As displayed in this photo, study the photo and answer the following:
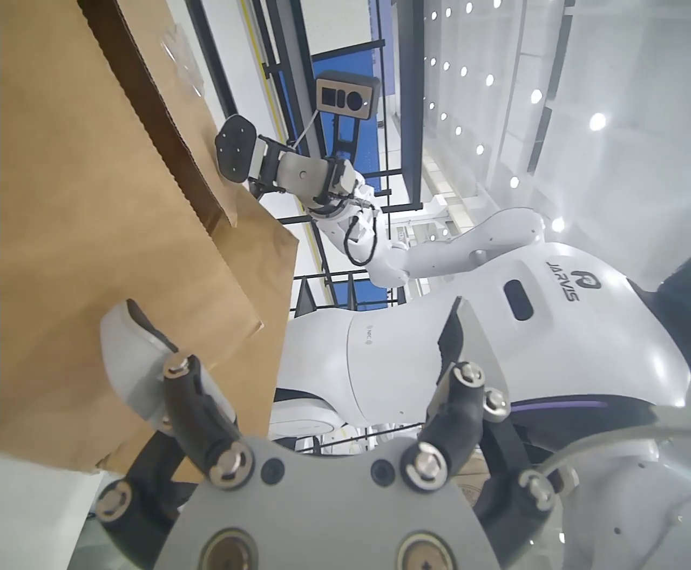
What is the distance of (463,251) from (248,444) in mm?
613

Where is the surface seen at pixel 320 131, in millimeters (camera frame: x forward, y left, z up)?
(1010, 37, 627)

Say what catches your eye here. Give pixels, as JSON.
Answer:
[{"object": "cardboard", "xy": [81, 215]}]

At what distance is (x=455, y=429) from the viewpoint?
0.210 feet

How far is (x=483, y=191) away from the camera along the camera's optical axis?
462.0 centimetres

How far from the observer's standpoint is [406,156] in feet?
2.96

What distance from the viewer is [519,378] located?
0.30 metres

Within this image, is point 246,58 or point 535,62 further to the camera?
point 535,62

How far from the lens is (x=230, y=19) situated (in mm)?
1919

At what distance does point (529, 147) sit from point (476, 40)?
2.03 m

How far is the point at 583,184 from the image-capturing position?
10.956 ft

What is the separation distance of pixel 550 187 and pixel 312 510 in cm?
533.1

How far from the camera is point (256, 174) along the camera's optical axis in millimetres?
267

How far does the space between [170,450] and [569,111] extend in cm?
515.4

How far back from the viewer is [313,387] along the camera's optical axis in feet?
1.50

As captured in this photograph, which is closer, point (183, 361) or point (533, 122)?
point (183, 361)

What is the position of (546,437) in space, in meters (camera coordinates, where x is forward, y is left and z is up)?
(0.317, -0.282, -0.193)

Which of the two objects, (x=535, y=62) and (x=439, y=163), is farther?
(x=439, y=163)
